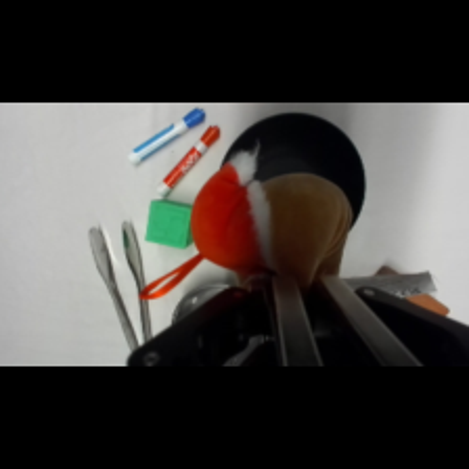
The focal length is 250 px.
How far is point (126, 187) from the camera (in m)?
0.386
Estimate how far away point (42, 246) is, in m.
0.410
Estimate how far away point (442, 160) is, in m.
0.347
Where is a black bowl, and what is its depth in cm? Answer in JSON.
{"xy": [325, 158], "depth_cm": 34.0}
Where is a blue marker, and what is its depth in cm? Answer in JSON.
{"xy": [168, 137], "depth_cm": 35.5}
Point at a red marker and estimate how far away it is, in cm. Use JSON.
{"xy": [191, 160], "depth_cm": 35.8}
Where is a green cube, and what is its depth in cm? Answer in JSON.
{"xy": [168, 222], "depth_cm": 33.8}
